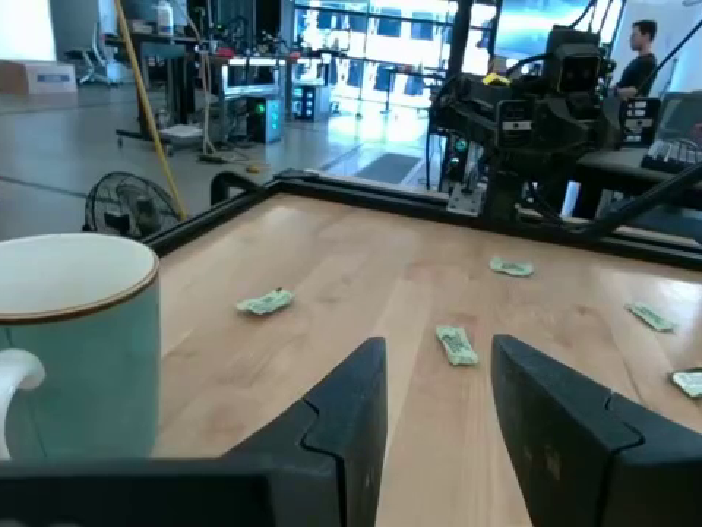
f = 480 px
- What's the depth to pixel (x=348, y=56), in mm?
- 4861 mm
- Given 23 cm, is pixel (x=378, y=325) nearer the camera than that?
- no
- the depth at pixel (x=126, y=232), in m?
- 1.753 m
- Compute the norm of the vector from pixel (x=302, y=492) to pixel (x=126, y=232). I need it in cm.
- 188.7 cm
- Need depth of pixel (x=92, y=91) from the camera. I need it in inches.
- 241.9 in
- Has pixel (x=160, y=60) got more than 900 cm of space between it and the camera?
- no
